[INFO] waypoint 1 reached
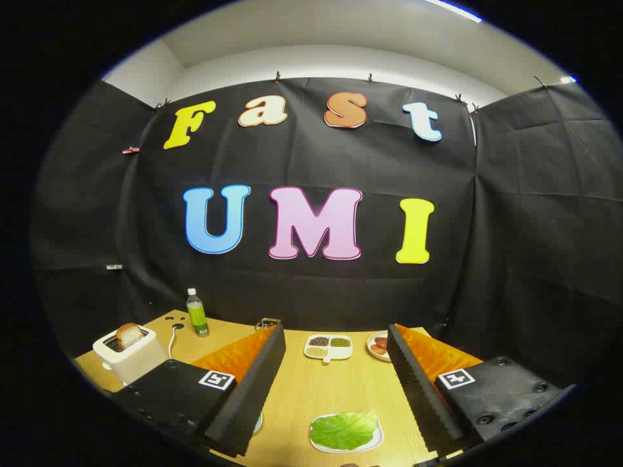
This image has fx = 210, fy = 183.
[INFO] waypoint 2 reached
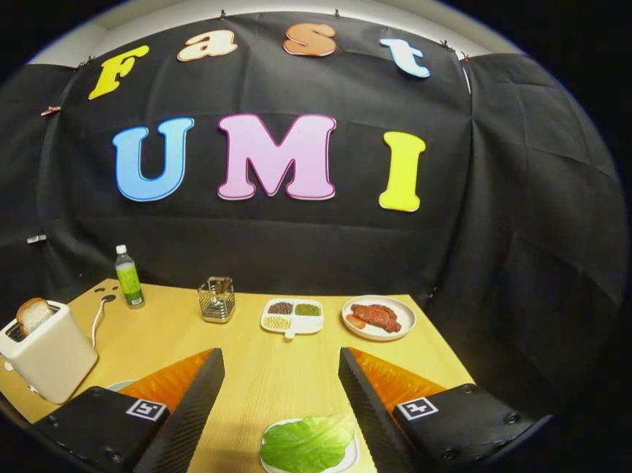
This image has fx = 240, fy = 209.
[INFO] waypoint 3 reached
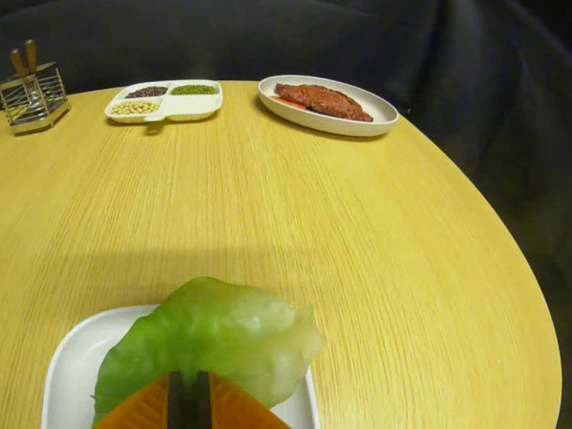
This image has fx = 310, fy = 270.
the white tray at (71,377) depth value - 11.5 cm
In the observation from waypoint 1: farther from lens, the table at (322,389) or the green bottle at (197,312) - the green bottle
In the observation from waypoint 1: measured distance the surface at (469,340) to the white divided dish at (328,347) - 75.6 cm
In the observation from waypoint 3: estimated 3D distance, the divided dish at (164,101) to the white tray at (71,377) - 39.3 cm
